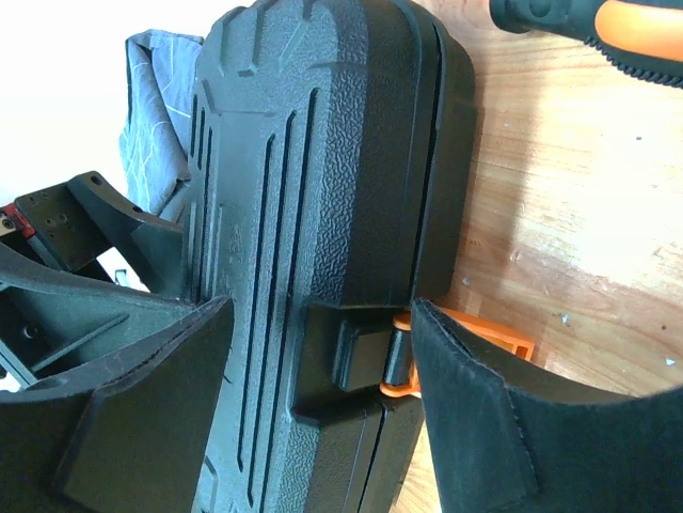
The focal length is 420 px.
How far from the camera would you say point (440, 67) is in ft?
0.455

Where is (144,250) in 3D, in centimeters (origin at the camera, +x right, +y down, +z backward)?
(-12.4, -0.2, -26.4)

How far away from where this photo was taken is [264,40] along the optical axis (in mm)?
157

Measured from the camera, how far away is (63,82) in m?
0.545

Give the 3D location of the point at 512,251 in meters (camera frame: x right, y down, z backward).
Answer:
(0.064, -0.001, -0.151)

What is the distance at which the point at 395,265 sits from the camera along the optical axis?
5.85 inches

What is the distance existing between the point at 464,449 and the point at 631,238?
3.24 inches

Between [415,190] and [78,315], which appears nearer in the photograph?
[415,190]

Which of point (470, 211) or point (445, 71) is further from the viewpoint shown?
point (470, 211)

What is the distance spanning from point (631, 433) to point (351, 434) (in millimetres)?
126

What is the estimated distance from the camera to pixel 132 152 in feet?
1.628

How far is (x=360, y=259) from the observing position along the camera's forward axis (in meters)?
0.140

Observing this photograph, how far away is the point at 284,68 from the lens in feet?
0.480

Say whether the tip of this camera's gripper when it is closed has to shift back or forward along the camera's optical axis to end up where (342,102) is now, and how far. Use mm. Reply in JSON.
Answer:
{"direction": "back", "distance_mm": 20}

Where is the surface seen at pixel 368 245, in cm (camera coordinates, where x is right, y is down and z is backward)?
(1.0, -0.3, -14.0)

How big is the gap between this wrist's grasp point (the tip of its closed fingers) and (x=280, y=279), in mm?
19

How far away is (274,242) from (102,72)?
0.561 m

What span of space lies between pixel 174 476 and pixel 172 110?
37.4cm

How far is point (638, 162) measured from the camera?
0.120 metres

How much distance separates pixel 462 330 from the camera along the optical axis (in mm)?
110

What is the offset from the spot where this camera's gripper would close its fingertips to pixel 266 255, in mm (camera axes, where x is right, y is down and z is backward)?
(-21, -19, -10)

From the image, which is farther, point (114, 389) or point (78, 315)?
point (78, 315)

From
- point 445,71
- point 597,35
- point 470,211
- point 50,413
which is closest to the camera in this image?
point 50,413

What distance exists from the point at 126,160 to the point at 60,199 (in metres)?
0.317

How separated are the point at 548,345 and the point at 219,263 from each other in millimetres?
140

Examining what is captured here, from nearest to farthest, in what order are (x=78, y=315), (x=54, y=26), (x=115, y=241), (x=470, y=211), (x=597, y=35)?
(x=597, y=35)
(x=470, y=211)
(x=78, y=315)
(x=115, y=241)
(x=54, y=26)

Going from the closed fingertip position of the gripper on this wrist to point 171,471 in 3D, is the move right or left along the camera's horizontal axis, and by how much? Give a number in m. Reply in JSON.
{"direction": "left", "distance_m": 0.033}
